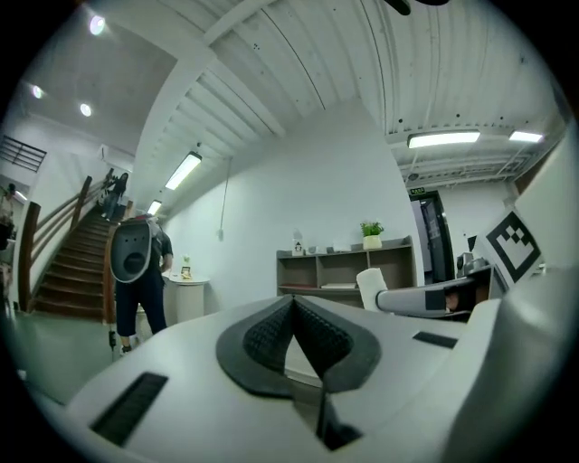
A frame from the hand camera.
how far away is point [322, 121] from the camera in this shot
A: 19.1 centimeters B: 64.9 centimeters C: 119.5 centimeters D: 35.3 centimeters
Answer: C
How much greater is the camera distance to point [194, 196] than to point [372, 314]?
A: 223.2 centimeters B: 706.1 centimeters C: 481.0 centimeters D: 327.6 centimeters
Answer: A
Give me the range from the camera to point [314, 201].
A: 23.6 centimeters B: 105.6 centimeters C: 49.9 centimeters
Answer: B
farther from camera: point [328, 153] or point [194, 207]?
A: point [328, 153] B: point [194, 207]
Answer: B
